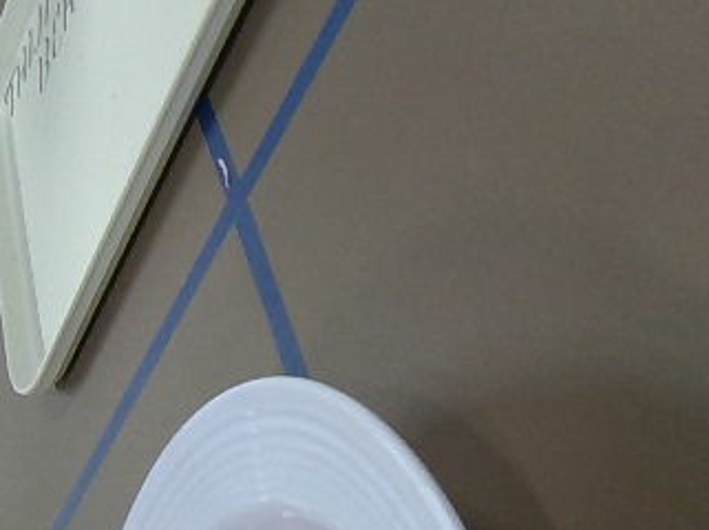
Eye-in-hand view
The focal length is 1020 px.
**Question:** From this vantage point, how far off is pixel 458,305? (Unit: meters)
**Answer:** It's about 0.245m away.

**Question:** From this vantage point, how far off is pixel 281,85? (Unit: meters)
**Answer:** It's about 0.343m away.

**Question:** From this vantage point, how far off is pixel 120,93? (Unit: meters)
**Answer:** It's about 0.472m away.

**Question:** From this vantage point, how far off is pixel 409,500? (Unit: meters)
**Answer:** It's about 0.175m away.

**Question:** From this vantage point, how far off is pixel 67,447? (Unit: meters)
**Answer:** It's about 0.467m away.

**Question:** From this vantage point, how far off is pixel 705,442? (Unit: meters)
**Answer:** It's about 0.177m away.

